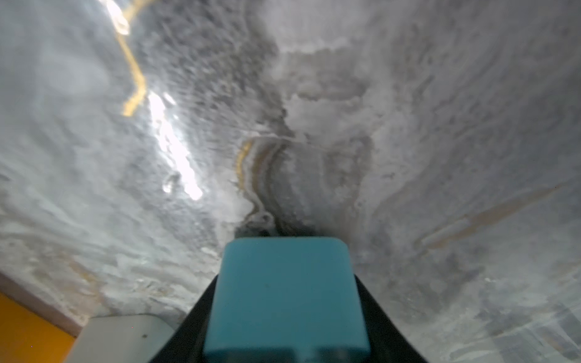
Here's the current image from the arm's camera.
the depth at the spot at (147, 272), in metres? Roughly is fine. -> The depth is 0.10 metres.
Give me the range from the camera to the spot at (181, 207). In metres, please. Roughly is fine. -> Depth: 0.08 metres.
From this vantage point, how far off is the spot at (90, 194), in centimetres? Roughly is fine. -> Around 7 centimetres.
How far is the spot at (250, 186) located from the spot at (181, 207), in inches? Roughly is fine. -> Close to 1 inch.
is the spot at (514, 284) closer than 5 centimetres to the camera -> No.
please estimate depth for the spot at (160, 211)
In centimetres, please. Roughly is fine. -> Somewhere near 8 centimetres.
